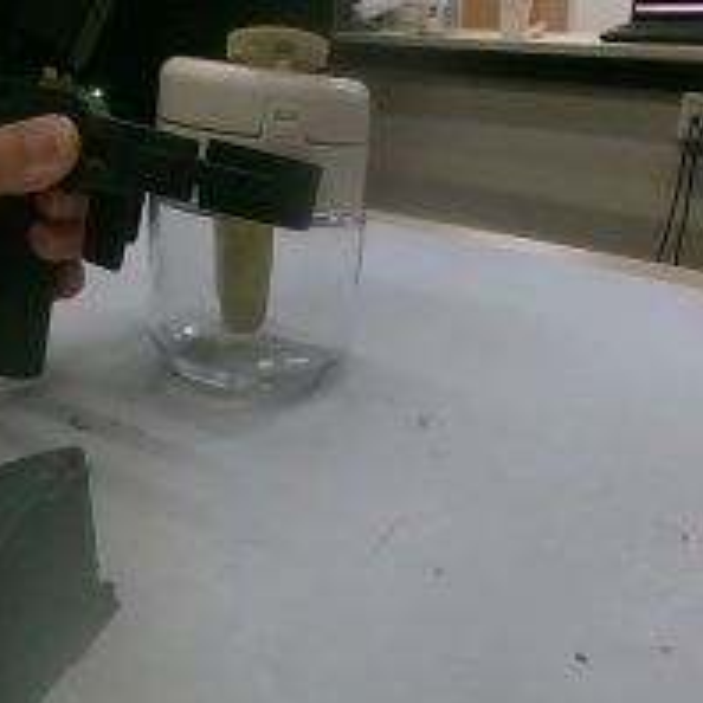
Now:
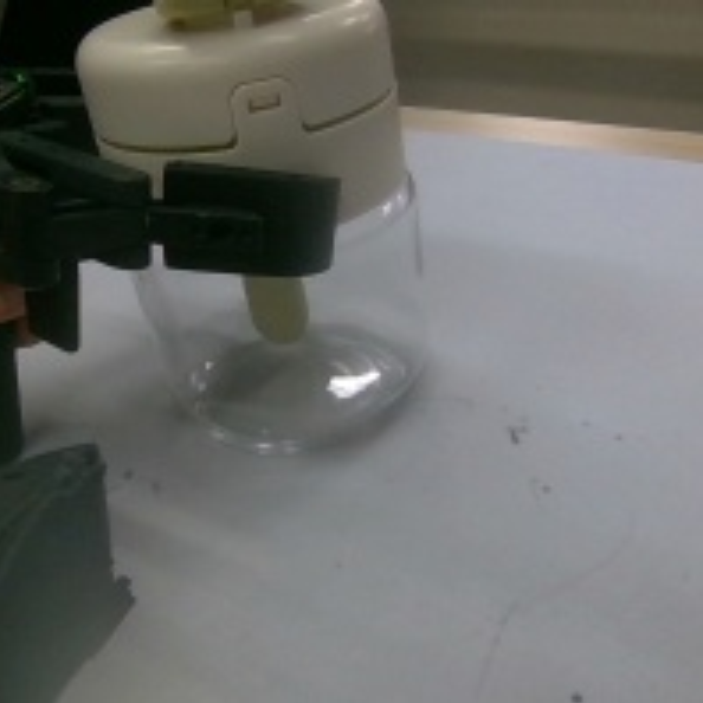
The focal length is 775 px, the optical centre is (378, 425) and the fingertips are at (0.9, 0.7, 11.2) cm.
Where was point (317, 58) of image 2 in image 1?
[324, 101]
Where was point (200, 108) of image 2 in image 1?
[242, 106]
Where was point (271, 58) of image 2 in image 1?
[296, 90]
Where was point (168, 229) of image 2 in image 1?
[207, 175]
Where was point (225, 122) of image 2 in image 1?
[256, 120]
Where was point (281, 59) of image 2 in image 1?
[302, 93]
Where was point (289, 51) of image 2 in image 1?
[308, 91]
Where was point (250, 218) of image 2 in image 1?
[263, 176]
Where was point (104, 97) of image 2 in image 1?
[173, 92]
